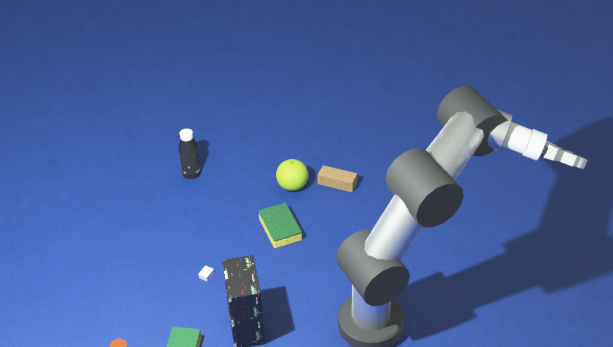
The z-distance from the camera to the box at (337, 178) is two hundred thirty-one centimetres.
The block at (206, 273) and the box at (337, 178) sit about forty centimetres from each other.
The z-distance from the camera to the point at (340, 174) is two hundred thirty-two centimetres.
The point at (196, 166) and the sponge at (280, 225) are twenty-eight centimetres apart.
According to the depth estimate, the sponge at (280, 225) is two hundred twenty centimetres from the camera.
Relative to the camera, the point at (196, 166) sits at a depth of two hundred thirty-five centimetres.
